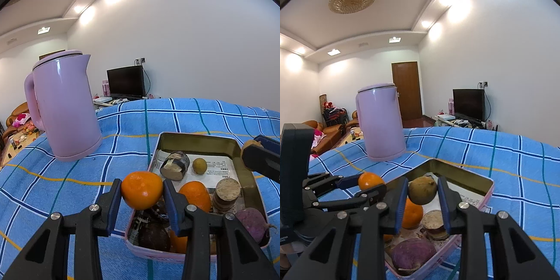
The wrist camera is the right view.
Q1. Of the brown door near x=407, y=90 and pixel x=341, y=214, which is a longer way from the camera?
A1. The brown door near x=407, y=90.

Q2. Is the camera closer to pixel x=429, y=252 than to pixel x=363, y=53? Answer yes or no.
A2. Yes.

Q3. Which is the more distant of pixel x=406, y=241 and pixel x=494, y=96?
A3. Pixel x=494, y=96.

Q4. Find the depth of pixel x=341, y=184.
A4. 16.2 cm.

